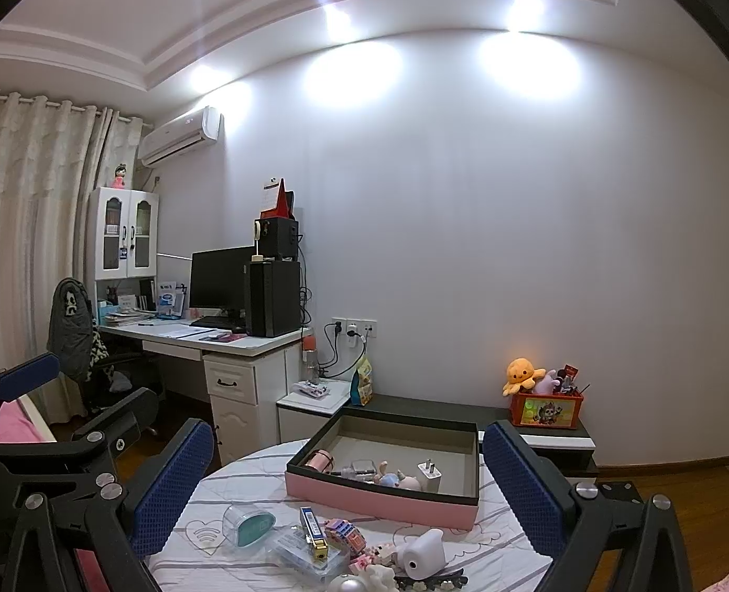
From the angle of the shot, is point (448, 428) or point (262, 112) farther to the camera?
point (262, 112)

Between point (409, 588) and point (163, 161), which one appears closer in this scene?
point (409, 588)

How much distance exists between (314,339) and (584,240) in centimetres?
146.1

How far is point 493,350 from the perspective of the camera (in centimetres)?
145.4

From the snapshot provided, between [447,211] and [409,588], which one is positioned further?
[447,211]

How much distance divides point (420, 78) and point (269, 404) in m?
1.878

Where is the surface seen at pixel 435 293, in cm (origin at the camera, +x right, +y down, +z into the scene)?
(34.2, -1.7, 153.3)

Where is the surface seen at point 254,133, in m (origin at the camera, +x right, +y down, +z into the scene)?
(-0.691, -1.082, 1.845)

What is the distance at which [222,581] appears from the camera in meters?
0.221

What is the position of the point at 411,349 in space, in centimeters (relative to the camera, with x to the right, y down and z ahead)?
(23.3, 26.4, 158.6)

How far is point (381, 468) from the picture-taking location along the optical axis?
435mm

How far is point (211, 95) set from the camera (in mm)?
1994

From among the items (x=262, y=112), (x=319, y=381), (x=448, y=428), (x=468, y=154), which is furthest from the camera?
(x=262, y=112)

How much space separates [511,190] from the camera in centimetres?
139.4

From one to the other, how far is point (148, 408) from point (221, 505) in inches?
14.01

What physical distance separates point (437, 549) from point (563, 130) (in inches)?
71.12

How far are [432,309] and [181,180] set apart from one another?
2.048 metres

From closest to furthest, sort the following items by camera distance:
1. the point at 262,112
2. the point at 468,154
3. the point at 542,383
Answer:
the point at 542,383 < the point at 468,154 < the point at 262,112

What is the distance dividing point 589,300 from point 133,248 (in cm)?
293.8

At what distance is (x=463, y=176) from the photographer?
4.806ft

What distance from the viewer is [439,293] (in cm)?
152.7

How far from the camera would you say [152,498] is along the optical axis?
0.059 m

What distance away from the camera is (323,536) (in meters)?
0.293
